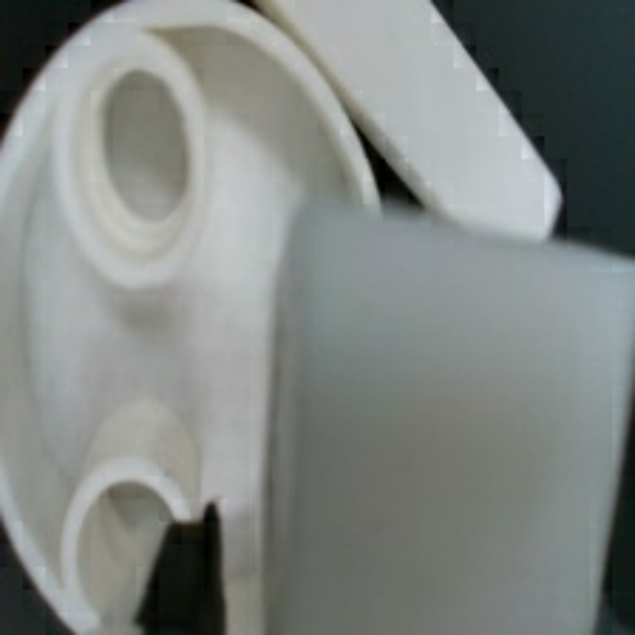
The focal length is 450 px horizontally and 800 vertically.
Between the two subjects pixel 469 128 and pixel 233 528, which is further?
pixel 233 528

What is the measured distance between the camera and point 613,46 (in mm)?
151

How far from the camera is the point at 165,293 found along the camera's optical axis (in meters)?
0.126

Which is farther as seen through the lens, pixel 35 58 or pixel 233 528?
pixel 233 528

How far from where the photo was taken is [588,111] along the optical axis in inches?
6.01

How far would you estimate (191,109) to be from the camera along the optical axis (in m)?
0.108

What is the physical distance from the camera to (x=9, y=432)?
0.362 feet

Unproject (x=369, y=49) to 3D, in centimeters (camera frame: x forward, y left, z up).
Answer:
(10.6, -1.1, 3.5)

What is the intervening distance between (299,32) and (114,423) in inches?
3.10

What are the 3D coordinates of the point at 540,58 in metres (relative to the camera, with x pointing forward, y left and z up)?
(0.146, -0.071, 0.046)

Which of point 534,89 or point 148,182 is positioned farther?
point 534,89

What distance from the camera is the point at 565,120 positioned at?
151 millimetres

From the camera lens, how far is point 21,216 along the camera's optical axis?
108 millimetres

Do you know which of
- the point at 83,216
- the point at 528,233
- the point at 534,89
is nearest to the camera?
the point at 83,216

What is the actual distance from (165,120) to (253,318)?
0.039 m

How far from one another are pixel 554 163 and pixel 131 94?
0.437 feet

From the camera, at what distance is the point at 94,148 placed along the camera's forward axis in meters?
0.111

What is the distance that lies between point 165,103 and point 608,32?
142 mm

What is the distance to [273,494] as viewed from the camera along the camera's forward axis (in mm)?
141

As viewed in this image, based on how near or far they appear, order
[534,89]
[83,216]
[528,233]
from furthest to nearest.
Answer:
[534,89], [528,233], [83,216]

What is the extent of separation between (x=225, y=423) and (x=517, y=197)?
9.1 cm

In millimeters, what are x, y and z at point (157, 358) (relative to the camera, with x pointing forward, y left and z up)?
(129, 47, -7)

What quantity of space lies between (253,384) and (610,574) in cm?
16.0
